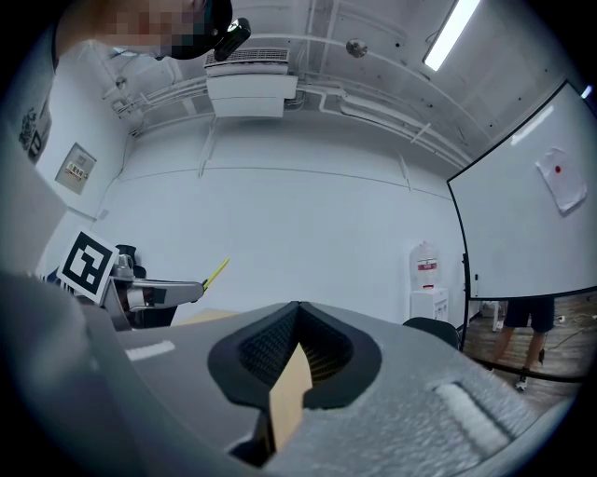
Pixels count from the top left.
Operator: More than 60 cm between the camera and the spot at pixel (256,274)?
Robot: Yes.
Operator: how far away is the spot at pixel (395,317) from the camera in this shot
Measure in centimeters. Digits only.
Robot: 108.0
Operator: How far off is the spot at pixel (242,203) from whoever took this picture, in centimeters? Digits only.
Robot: 119.5
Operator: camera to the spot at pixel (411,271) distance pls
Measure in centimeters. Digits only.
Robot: 117.3
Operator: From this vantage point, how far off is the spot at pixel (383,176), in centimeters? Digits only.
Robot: 146.3
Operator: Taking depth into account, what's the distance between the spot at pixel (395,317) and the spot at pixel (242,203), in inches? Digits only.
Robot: 70.0
